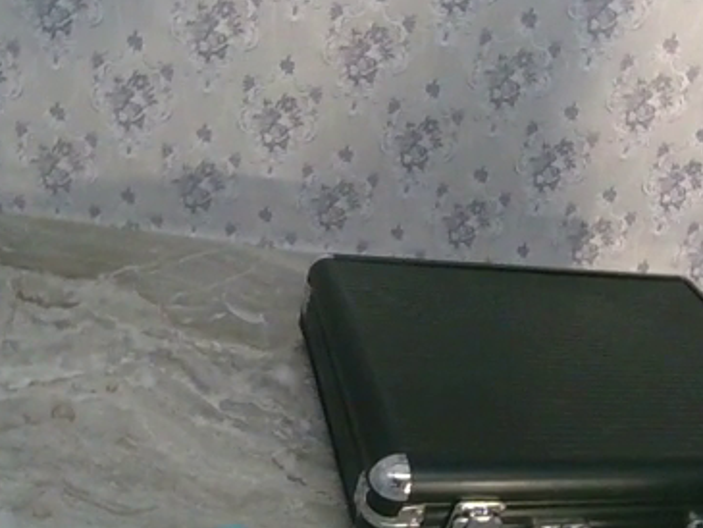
Query: Depth reading at the surface at [393, 513]? Use millimeters.
Result: 354
Query: Quick check: how far is the black case at [580, 390] from the surface at [10, 401]? Use millimeters.
Result: 325
Query: Camera distance of the black case at [580, 390]? Use millimeters.
Result: 428
Query: Check: the surface at [682, 236] nearer than 400 mm to camera?
Result: Nope.
Query: Could you estimate how far the surface at [56, 353] is from the camera? Use millimeters.
Result: 467
